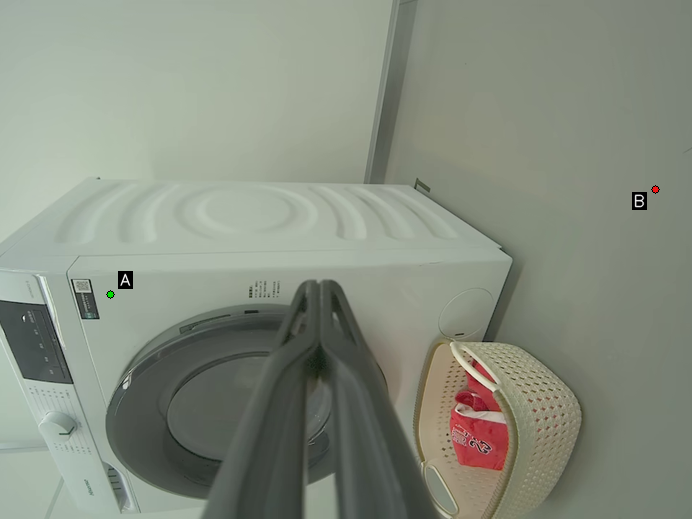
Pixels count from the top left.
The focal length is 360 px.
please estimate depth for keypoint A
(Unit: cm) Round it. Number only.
42
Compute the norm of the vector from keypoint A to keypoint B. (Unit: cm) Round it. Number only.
63
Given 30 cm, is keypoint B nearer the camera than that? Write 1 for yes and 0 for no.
0
